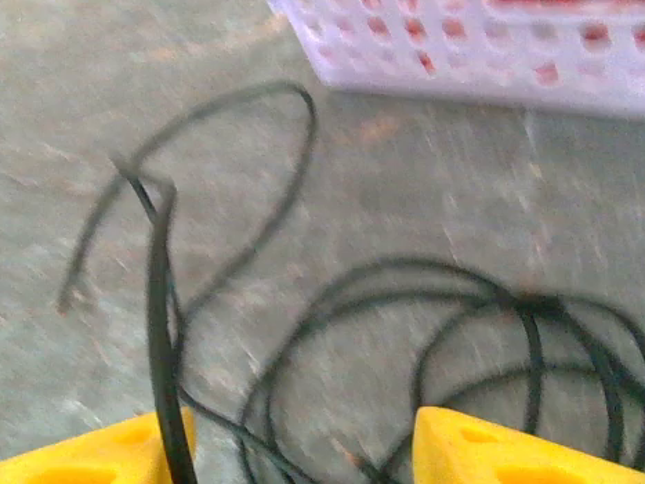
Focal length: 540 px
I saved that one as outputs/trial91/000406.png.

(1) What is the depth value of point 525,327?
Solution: 16.3 centimeters
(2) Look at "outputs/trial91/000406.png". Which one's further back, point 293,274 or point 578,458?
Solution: Point 293,274
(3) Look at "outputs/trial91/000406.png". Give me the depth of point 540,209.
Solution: 18.5 centimeters
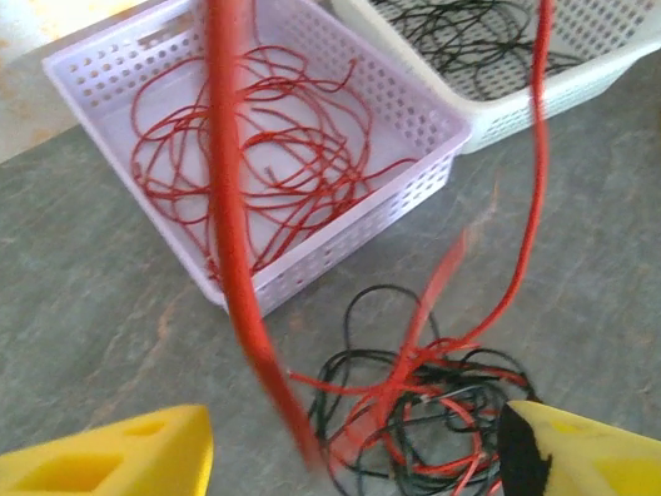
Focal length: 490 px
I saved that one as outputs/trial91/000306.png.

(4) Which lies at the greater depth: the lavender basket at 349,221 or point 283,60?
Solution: Point 283,60
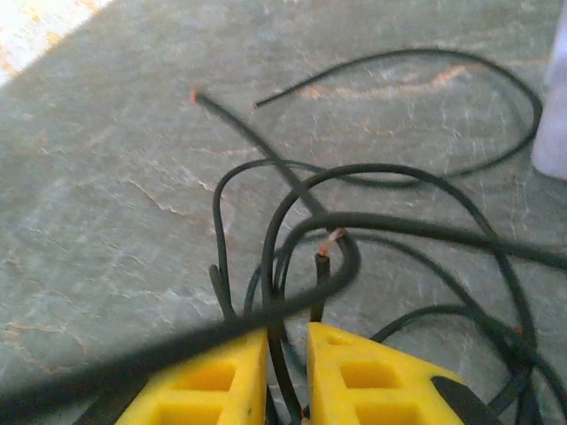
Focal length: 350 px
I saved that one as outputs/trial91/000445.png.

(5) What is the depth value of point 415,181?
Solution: 15.2 centimeters
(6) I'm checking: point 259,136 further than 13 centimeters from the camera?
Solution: Yes
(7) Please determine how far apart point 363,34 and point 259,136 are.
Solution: 10.1 centimeters
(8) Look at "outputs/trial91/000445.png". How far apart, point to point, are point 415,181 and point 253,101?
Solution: 12.0 centimeters
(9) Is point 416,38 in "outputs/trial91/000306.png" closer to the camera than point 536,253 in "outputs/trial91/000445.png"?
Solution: No
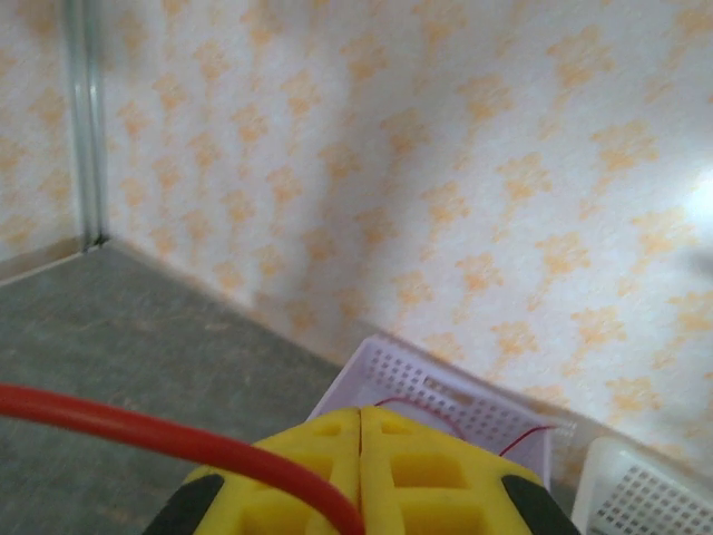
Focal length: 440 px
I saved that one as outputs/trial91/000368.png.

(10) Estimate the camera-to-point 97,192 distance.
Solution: 75.0 centimeters
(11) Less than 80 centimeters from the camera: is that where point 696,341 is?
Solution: Yes
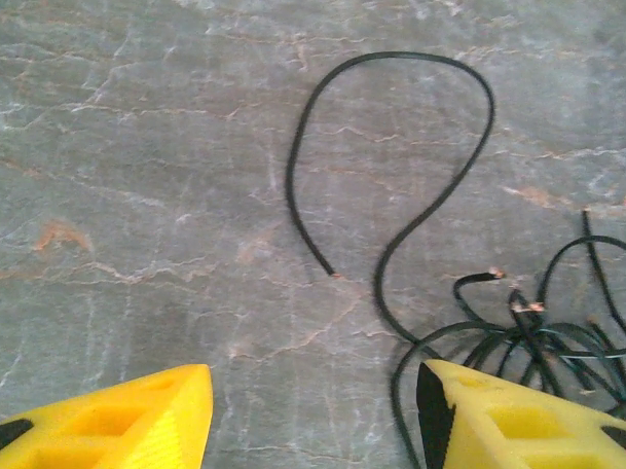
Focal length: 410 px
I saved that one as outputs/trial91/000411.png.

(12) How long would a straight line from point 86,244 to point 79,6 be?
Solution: 10.7 centimeters
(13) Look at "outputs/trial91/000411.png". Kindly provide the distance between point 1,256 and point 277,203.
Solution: 10.7 centimeters
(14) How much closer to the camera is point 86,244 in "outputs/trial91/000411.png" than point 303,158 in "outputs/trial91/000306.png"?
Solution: 34.5 centimeters
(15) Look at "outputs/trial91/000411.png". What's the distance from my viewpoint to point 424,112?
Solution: 22.0 centimeters
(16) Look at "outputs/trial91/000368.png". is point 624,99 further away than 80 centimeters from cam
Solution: No
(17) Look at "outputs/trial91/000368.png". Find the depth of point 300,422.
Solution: 54.5 centimeters
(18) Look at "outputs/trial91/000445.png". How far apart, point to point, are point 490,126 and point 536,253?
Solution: 6.5 centimeters
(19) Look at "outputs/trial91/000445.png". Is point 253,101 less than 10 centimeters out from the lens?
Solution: No
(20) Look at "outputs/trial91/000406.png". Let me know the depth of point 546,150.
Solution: 19.7 centimeters
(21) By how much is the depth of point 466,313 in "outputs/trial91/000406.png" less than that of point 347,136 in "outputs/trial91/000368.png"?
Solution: 36.0 centimeters
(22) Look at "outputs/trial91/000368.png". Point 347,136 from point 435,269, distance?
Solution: 19.7 centimeters
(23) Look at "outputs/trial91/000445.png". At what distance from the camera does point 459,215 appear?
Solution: 13.7 centimeters
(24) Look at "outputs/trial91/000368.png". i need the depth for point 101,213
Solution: 77.3 centimeters
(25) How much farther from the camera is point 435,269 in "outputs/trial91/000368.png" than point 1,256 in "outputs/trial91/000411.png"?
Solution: 40.3 centimeters
